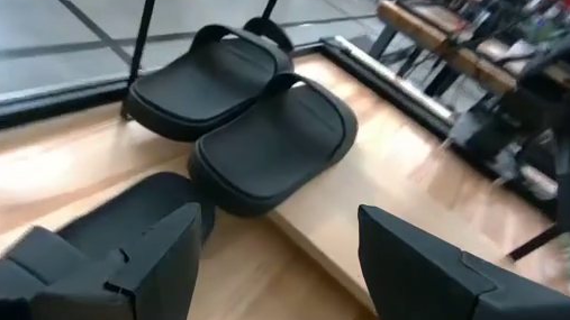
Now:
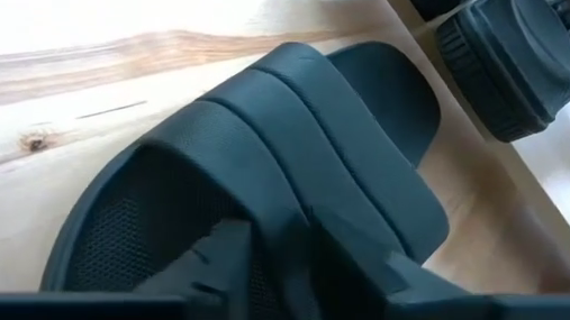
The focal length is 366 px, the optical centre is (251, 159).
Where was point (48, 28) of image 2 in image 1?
out of view
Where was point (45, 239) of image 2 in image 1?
out of view
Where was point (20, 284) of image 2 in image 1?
out of view
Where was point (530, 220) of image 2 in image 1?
hidden
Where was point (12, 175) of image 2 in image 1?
out of view
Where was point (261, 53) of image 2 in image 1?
[75, 201]
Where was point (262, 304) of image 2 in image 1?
out of view
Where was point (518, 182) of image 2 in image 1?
[292, 239]
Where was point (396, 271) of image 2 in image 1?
on the gripper
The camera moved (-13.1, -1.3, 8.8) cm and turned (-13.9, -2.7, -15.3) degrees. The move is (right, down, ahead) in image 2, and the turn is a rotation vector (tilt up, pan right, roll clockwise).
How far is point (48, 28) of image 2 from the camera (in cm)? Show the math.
In image 1: out of view, so can't triangulate
Depth by eye ≈ 15.0 cm
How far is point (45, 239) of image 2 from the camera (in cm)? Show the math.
In image 1: out of view, so can't triangulate
Depth by eye ≈ 11.9 cm
